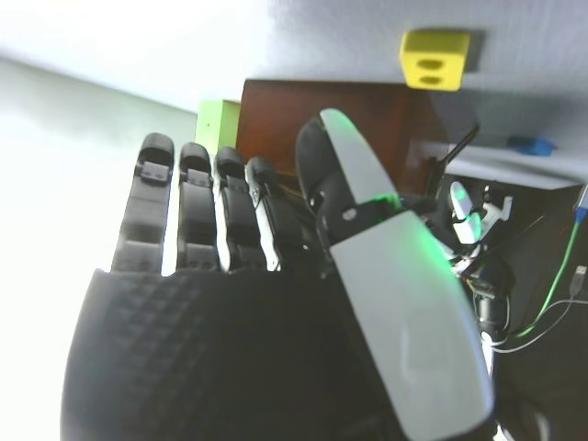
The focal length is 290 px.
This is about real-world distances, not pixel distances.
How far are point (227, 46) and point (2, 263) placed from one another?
1.229ft

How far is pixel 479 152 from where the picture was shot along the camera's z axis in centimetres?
33.3

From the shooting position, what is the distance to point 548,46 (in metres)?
0.099

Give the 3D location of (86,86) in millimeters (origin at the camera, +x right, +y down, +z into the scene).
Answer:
(-253, -182, 339)

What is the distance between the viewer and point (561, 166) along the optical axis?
0.325 metres

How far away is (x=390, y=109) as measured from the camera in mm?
173

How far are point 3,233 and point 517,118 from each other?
51.2 centimetres

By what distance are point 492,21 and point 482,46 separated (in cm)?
1.8

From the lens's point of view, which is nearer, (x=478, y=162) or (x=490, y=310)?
(x=478, y=162)

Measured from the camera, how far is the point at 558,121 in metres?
0.175

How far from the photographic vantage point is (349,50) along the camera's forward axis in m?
0.137

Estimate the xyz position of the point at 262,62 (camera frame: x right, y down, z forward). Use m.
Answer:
(-0.020, -0.106, 0.175)

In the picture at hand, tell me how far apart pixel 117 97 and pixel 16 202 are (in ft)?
0.573

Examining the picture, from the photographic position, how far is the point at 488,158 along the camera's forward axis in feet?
1.205

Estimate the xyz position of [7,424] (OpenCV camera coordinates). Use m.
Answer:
(-0.371, 0.242, 0.346)

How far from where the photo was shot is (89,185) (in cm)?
37.0

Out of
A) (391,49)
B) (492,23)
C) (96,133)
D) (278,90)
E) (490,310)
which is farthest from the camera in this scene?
(490,310)

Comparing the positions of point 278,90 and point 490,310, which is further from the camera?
point 490,310

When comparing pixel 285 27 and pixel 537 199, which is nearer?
pixel 285 27

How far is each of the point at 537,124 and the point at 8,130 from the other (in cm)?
49.9

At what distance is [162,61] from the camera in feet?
0.683

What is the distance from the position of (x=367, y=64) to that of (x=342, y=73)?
0.076 feet

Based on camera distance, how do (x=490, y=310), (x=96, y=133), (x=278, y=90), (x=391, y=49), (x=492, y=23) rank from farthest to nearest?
(x=490, y=310), (x=96, y=133), (x=278, y=90), (x=391, y=49), (x=492, y=23)
